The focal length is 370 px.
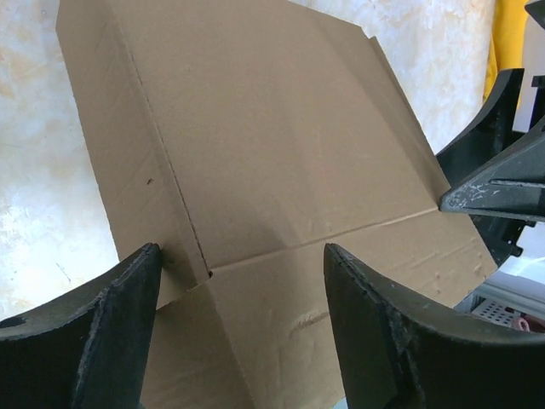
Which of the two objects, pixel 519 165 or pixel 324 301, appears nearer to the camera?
pixel 324 301

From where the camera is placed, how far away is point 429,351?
0.066 metres

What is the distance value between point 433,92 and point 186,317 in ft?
1.861

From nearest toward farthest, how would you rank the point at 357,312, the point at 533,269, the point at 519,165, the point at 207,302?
the point at 357,312, the point at 207,302, the point at 519,165, the point at 533,269

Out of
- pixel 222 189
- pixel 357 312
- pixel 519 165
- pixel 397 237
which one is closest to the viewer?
pixel 357 312

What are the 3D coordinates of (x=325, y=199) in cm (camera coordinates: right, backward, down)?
(2.7, -19.3, -0.2)

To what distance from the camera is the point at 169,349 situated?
0.470 ft

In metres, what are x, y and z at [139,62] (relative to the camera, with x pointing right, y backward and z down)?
(-0.057, -0.153, -0.061)

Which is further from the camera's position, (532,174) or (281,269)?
(532,174)

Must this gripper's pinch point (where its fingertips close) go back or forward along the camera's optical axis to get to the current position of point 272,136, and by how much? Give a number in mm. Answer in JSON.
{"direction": "forward", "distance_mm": 38}

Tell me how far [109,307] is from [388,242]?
166 mm

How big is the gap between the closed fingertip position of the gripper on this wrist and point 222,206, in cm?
2.0

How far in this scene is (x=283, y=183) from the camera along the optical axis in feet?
0.584

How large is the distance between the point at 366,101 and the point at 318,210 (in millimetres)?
122

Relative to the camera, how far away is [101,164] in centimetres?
18.0

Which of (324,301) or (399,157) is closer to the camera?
(324,301)

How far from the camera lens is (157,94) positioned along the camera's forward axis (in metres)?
0.152

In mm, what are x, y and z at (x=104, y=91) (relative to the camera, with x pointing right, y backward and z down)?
(-80, -170, -54)

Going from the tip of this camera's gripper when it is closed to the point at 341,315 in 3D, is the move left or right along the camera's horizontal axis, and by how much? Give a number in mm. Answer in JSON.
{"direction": "right", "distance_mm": 34}

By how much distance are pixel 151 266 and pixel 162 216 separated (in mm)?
25

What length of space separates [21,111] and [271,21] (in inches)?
6.94

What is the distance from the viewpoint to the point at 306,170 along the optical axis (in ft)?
0.634

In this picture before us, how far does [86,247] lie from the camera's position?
0.929ft

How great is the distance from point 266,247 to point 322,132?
3.65 inches

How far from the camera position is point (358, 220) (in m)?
0.205

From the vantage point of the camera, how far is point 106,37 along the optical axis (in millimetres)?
161

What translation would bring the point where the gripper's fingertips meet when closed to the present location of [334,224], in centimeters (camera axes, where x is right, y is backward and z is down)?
(4.3, -4.0, -0.9)
